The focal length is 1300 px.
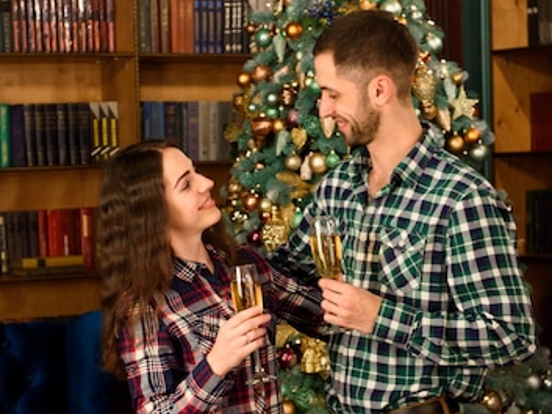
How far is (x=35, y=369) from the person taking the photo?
118 inches

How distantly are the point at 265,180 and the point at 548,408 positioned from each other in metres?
1.07

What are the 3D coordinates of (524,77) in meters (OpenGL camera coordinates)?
(0.99, 0.52, -5.21)

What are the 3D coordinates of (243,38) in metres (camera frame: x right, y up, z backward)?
(-0.13, 0.68, -5.27)

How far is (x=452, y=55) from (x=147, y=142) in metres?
3.01

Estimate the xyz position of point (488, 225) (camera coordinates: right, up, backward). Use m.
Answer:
(0.37, -0.03, -2.24)

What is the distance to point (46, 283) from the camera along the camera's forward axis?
5.19m

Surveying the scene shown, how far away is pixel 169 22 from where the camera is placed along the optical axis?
515cm

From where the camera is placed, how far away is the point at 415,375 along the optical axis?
91.5 inches

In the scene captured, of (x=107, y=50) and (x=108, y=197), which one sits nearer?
(x=108, y=197)

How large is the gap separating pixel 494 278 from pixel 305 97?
162 cm

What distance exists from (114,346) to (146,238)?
0.61 ft

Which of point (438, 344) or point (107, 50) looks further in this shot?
point (107, 50)

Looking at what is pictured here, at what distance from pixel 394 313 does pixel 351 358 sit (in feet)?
0.61

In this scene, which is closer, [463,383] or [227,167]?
[463,383]

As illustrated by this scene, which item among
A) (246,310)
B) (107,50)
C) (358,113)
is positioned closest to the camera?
(246,310)

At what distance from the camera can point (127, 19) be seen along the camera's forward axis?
16.5ft

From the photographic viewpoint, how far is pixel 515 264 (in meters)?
2.26

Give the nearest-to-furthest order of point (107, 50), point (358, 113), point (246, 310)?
point (246, 310) → point (358, 113) → point (107, 50)

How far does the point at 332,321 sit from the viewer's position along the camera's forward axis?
7.10 ft

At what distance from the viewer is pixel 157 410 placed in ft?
6.74

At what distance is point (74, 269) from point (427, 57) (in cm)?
186

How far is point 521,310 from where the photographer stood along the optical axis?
2235 mm
